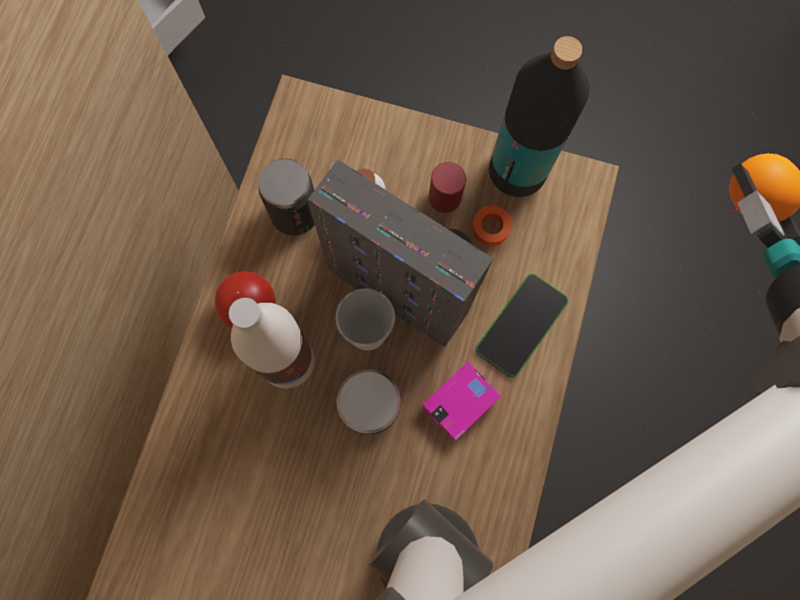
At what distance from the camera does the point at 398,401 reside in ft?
3.125

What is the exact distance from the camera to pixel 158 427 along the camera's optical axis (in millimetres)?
973

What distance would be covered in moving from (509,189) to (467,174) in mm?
69

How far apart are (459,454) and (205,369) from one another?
1.206ft

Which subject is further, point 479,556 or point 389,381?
point 389,381

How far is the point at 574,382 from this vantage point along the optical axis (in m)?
1.770

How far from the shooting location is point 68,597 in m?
1.412

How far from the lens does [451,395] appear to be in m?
0.961

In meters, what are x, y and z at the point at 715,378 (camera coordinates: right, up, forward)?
(0.781, -0.194, 1.777)

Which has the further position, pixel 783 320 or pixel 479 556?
pixel 479 556

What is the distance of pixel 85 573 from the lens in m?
1.463

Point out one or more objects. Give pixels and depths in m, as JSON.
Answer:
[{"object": "box", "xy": [461, 401], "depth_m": 0.959}, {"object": "can", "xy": [368, 402], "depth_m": 0.950}]

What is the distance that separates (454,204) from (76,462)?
81.7 centimetres

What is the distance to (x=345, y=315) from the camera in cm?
95.7

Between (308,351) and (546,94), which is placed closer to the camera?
(546,94)

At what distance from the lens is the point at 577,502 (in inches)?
67.00

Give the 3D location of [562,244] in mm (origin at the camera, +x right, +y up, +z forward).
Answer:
(236, 81, 1043)

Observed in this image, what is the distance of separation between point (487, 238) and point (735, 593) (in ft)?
3.894
